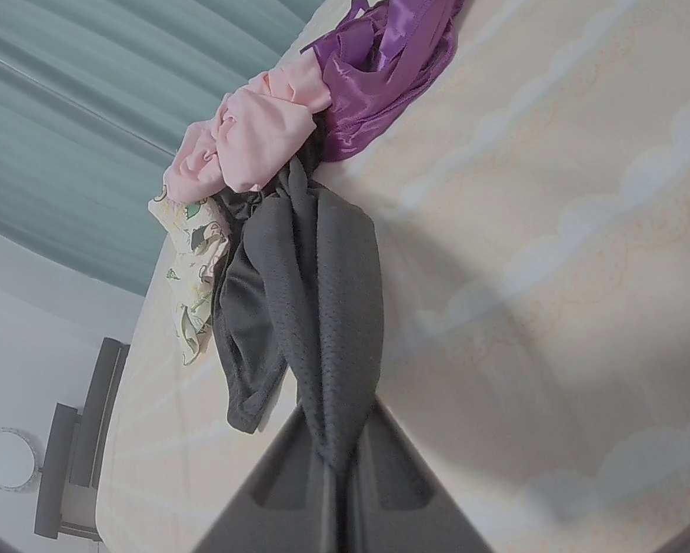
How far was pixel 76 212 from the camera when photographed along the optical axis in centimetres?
169.9

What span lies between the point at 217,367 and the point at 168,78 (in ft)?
5.083

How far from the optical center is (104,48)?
957 mm

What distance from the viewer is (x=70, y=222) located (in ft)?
5.756

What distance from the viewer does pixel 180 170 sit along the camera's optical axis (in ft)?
0.912

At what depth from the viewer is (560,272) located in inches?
3.84

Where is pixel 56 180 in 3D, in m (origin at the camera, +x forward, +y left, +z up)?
(1.464, 1.932, 0.575)

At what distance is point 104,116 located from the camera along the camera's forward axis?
4.007 feet

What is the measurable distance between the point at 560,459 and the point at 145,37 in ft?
5.789

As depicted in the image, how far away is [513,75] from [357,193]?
0.128m

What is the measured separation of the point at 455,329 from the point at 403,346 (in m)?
0.027

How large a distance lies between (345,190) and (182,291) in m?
0.231

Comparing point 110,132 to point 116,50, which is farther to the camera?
point 110,132

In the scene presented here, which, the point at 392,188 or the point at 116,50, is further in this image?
the point at 116,50

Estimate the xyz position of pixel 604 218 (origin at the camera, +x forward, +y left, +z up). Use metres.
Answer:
(0.088, -0.093, 0.017)

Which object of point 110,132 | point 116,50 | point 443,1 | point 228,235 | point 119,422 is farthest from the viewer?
point 110,132

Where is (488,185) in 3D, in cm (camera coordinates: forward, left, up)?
(13.2, -6.8, 4.1)

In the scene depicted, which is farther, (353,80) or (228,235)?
(228,235)

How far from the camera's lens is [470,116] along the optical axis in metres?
0.152

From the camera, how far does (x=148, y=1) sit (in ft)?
2.801

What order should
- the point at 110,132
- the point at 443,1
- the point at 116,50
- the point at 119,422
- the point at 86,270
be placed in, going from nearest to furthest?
the point at 443,1
the point at 119,422
the point at 116,50
the point at 110,132
the point at 86,270

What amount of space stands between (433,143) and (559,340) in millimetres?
130

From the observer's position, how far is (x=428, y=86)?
0.191 metres
